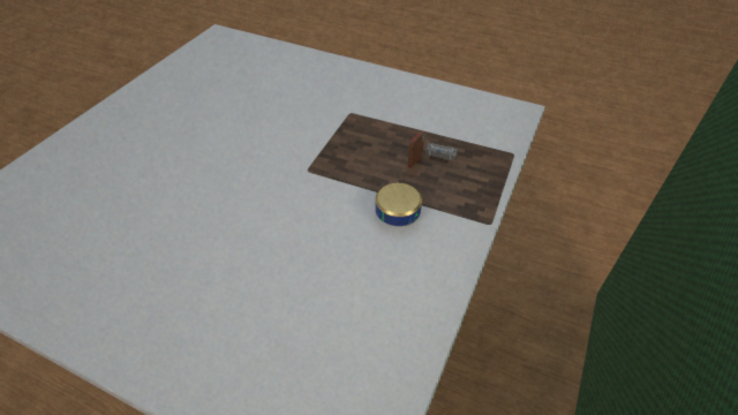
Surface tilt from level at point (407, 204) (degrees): 1 deg
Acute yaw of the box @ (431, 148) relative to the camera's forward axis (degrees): 71 deg
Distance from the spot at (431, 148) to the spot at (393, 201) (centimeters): 19 cm
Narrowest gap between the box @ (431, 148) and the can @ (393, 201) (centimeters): 13 cm
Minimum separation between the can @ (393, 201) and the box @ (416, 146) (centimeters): 8 cm
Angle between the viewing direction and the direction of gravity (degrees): 44 deg
